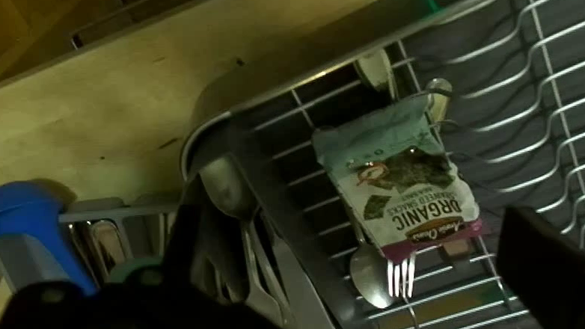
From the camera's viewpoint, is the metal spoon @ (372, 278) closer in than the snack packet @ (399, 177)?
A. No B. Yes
A
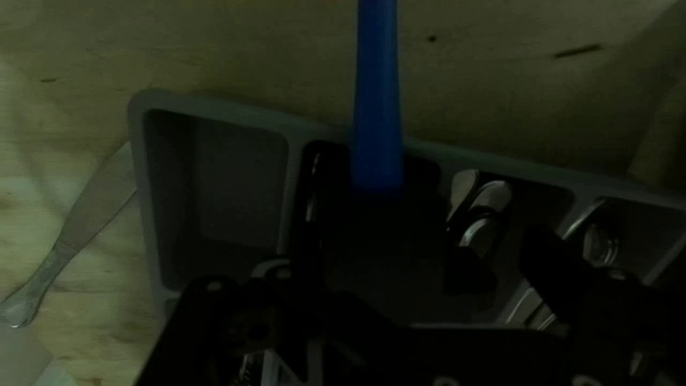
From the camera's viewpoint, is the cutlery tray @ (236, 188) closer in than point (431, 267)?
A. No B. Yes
A
